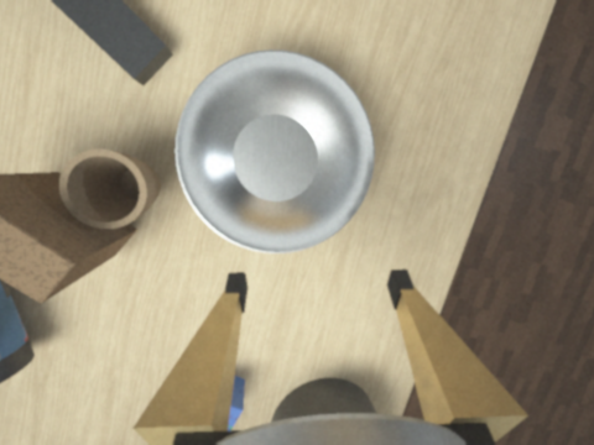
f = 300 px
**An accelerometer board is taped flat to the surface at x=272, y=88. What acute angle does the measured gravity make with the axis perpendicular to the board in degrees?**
39 degrees.

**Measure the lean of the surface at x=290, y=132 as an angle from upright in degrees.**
90 degrees.

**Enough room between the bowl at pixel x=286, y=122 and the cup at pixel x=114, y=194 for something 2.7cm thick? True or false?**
False.

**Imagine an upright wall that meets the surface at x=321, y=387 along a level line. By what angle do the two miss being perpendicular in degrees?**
90 degrees.

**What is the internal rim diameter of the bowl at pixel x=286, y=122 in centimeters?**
13.5cm.

